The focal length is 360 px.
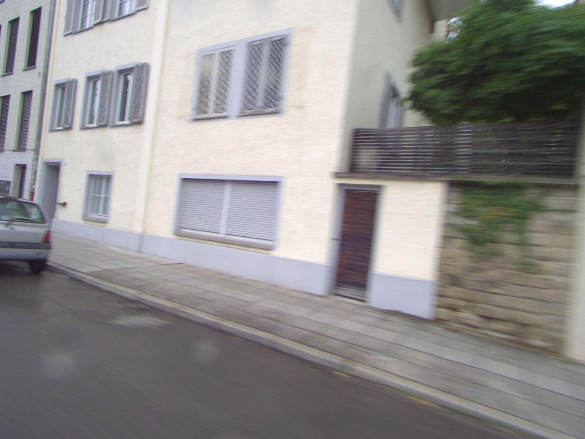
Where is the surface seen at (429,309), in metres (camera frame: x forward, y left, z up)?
(6.52, -2.44, -1.55)

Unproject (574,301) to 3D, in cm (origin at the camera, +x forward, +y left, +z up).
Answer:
(560, -426, -120)

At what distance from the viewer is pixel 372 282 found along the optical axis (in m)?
7.04

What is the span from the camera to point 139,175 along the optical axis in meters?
10.9

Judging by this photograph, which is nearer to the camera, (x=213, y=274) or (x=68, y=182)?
(x=213, y=274)

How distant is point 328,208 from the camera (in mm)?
7712

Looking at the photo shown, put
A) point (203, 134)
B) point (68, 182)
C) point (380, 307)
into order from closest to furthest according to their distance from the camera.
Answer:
point (380, 307) < point (203, 134) < point (68, 182)

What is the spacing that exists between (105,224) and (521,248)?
1128 cm

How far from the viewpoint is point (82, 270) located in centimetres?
770

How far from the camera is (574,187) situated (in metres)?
5.72

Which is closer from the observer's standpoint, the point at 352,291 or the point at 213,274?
the point at 352,291

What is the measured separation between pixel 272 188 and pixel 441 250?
13.0ft

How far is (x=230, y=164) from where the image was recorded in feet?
29.9

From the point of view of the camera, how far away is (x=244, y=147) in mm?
8940

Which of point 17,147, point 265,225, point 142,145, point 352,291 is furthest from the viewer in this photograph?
point 17,147

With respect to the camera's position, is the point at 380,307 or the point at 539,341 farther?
the point at 380,307

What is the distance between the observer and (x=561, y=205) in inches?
233

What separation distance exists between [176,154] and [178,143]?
0.30 m

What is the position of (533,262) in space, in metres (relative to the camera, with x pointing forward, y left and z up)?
(5.94, -3.86, -0.66)

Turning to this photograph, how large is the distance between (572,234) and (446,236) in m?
1.78

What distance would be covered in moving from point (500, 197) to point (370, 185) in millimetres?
2242

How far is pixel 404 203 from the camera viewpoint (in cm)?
697

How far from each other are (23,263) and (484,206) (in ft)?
28.0
